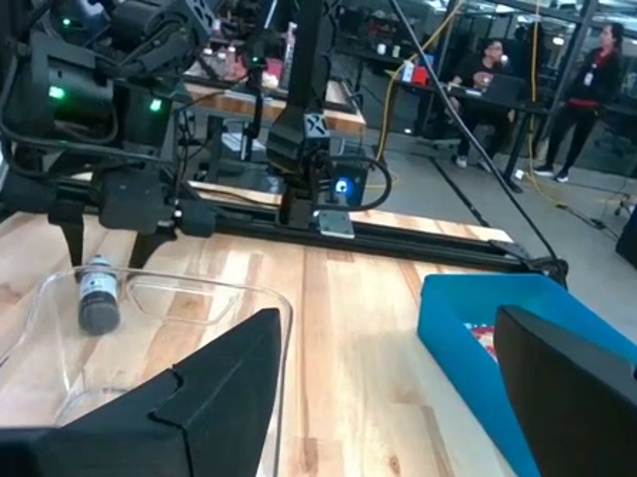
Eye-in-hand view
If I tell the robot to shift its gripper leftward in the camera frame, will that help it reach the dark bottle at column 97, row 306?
yes
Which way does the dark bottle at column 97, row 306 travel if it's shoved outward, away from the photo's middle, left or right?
left
